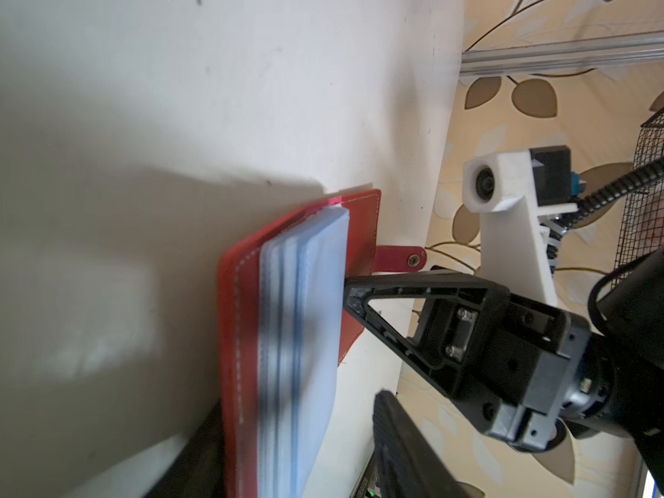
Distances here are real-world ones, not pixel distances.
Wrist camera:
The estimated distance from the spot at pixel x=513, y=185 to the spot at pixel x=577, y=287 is 21.2 in.
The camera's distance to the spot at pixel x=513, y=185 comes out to 7.0 in.
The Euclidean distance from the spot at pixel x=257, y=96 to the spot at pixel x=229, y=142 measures 0.6 in.
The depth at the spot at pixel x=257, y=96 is 2.9 in.
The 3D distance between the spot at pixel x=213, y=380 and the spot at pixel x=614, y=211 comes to 29.1 in.
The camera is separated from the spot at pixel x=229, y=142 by 2.7 in.
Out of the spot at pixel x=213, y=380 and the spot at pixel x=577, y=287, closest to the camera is the spot at pixel x=213, y=380.
